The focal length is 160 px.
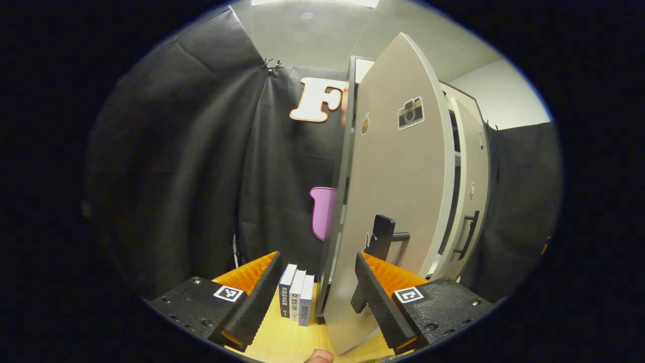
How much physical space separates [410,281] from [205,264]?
64.0 centimetres

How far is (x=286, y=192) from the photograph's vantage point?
702 mm

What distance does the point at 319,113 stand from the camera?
0.674m

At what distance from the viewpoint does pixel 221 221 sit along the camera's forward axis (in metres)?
0.522

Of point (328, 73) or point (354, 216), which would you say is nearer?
point (354, 216)

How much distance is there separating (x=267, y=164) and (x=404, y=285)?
0.705 metres

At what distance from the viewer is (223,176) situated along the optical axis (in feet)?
1.728

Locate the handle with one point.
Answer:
[380, 237]

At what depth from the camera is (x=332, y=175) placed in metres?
0.703

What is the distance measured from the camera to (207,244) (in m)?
0.437

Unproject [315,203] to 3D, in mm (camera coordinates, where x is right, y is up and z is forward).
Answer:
(-28, -97, 695)

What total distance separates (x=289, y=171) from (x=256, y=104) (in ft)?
1.374

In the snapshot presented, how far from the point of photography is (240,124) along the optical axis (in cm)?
57.7

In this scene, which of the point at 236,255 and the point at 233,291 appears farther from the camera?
the point at 236,255

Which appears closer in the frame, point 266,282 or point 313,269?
point 266,282

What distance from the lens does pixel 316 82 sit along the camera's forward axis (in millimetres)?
670

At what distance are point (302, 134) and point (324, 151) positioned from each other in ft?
0.448

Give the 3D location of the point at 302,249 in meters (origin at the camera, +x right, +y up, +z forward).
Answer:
(-0.096, -0.352, 0.707)
